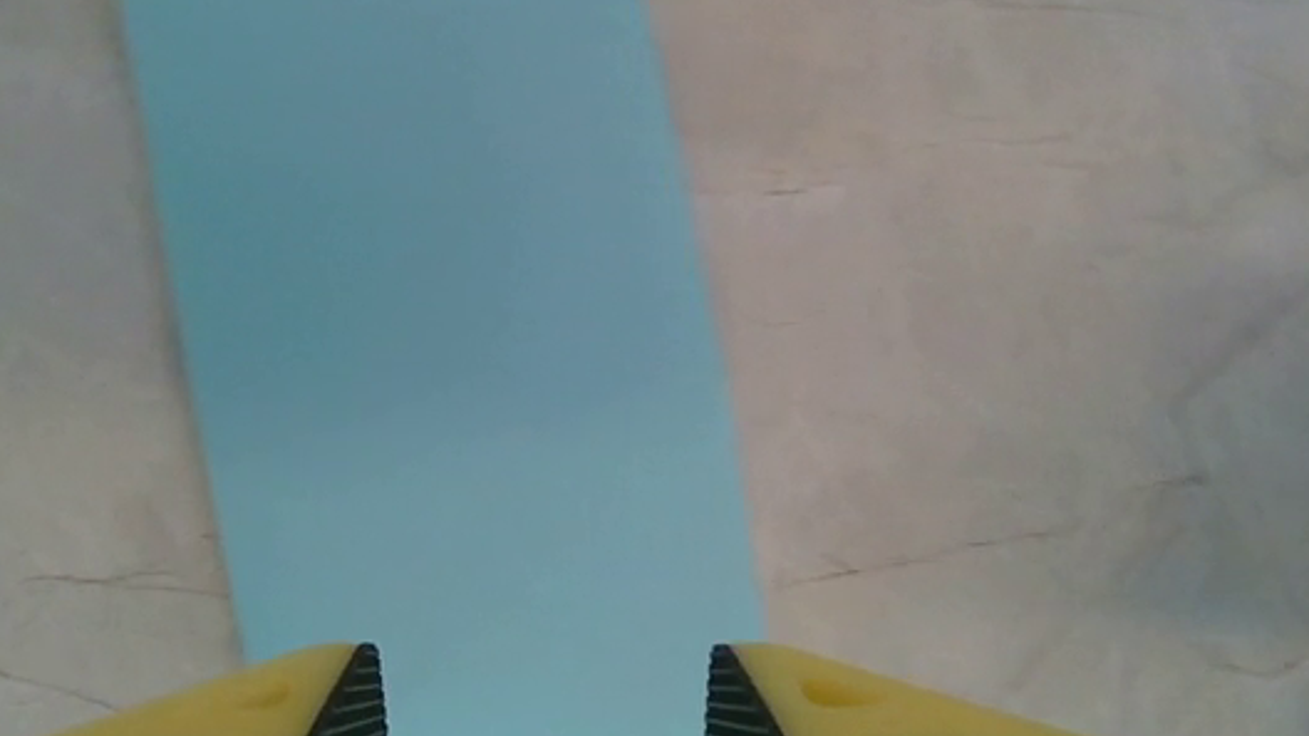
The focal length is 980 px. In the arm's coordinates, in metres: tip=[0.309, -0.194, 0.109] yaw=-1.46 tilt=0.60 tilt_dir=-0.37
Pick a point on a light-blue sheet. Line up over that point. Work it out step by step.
Light-blue sheet: at (459, 382)
Spot straight below the gripper: (391, 553)
Error right in the picture ≈ 0.012 m
Error up in the picture ≈ 0.031 m
Picture right, in the arm's axes = (cos(yaw), sin(yaw)) = (cos(-1.46), sin(-1.46)) = (0.111, -0.994)
Picture up, in the arm's axes = (-sin(yaw), cos(yaw)) = (0.994, 0.111)
Move = error right × picture right + error up × picture up = 0.012 × (0.111, -0.994) + 0.031 × (0.994, 0.111) = (0.032, -0.008) m
New position = tip + move = (0.309, -0.194) + (0.032, -0.008) = (0.341, -0.202) m
Distance to move = √(0.032² + (-0.008)²) = 0.033 m
Lined up before moving (within 0.02 m)? 0.033 ≥ 0.02, so no
